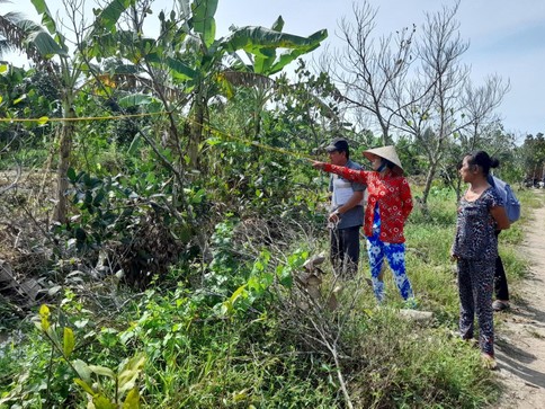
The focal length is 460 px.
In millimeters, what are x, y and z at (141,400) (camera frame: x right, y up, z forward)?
(-650, -969, 2261)

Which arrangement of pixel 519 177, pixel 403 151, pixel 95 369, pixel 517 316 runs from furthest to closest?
pixel 519 177, pixel 403 151, pixel 517 316, pixel 95 369

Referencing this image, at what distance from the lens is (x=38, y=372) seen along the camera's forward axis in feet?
7.53

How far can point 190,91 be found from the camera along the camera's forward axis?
4.49 meters

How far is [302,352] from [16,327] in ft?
9.03

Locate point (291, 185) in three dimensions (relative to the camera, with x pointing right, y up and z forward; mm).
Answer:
(278, 289, 6915)

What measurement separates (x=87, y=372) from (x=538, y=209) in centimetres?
1898

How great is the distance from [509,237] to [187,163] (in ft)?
22.7

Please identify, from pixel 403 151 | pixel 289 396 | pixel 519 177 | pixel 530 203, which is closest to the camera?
pixel 289 396

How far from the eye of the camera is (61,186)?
5.54 meters

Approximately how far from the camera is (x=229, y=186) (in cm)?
649

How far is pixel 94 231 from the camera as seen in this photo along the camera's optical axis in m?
4.12

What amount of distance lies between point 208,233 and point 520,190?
1021 inches

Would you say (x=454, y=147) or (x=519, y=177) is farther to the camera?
(x=519, y=177)

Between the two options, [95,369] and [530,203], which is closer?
[95,369]

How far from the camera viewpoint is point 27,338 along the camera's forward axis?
348 cm

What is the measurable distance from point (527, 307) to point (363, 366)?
303 centimetres

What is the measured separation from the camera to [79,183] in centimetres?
400

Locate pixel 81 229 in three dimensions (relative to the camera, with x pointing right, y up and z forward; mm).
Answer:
(-1677, -217, 4005)

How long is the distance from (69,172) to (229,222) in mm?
1404

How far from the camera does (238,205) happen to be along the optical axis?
5944 millimetres

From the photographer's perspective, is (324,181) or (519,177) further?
(519,177)

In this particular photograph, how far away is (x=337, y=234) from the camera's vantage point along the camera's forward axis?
170 inches
